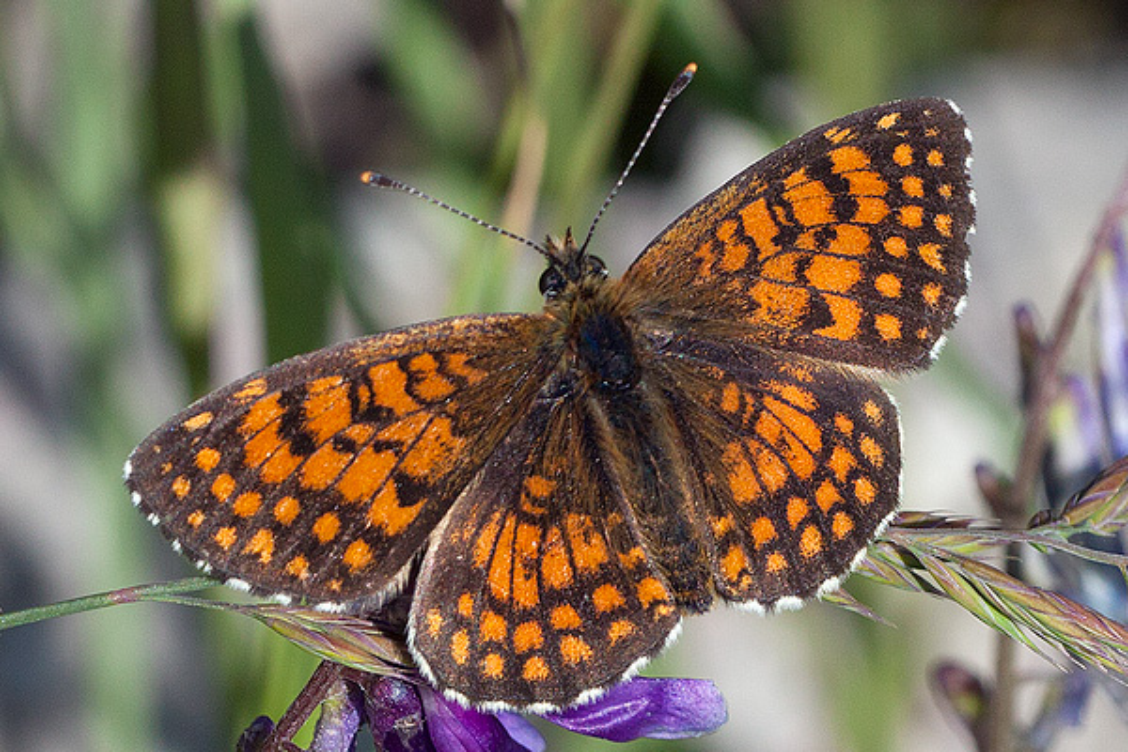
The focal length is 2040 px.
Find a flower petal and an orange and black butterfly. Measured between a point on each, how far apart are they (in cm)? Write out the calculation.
Flower petal: pixel (649, 711), depth ≈ 8.5 cm
Orange and black butterfly: pixel (600, 423), depth ≈ 9.8 cm
Difference across the image ≈ 1.2 cm
Depth difference = 9.8 - 8.5 = 1.3 cm
Straight-line distance = √(difference across the image² + depth difference²) = √(1.2² + 1.3²) = 1.8 cm
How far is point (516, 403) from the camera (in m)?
0.10
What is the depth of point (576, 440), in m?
0.10
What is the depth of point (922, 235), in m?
0.10
